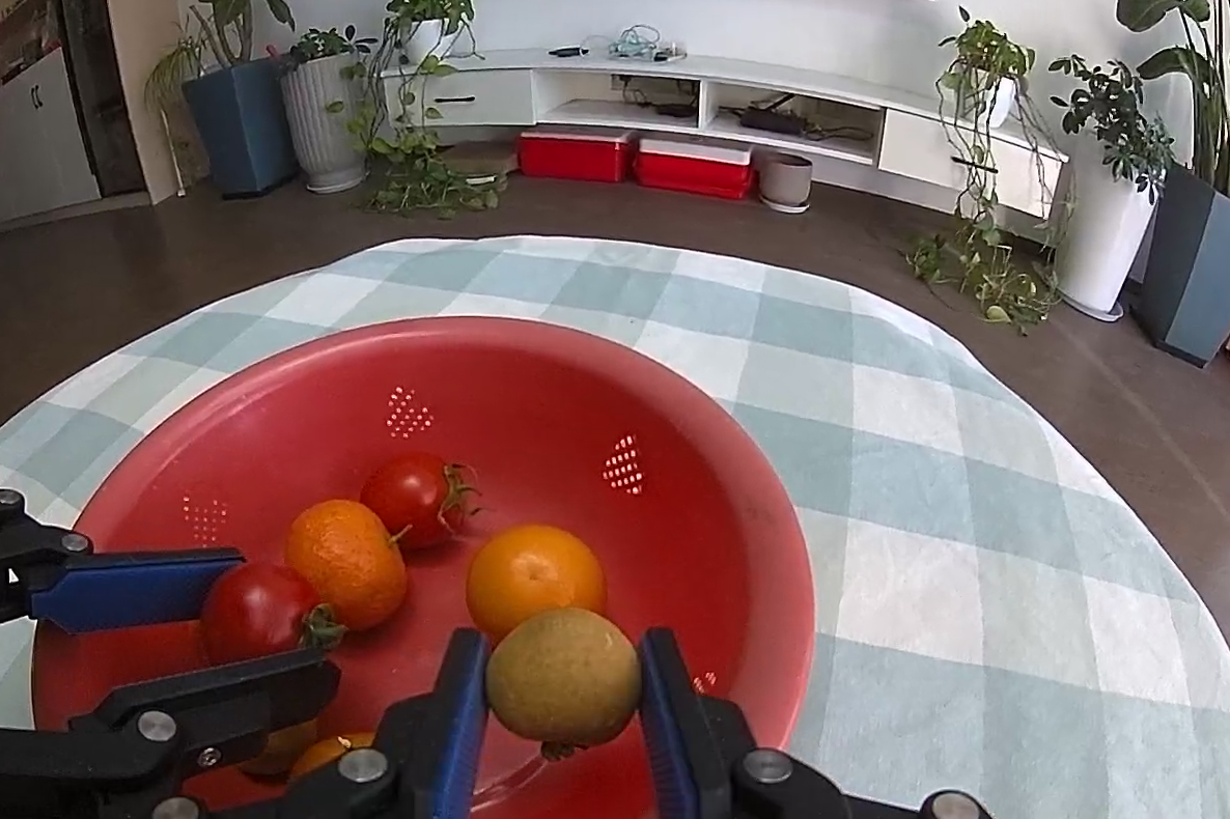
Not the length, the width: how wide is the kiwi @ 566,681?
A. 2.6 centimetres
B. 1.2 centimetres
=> A.
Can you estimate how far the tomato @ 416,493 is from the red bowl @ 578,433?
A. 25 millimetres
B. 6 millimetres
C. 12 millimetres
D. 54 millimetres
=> D.
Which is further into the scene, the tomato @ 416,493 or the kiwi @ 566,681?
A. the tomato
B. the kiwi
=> A.
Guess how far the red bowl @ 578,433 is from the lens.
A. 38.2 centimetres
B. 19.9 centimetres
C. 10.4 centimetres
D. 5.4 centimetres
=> B.
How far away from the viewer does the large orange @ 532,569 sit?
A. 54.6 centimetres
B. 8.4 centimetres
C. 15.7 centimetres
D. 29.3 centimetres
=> C.
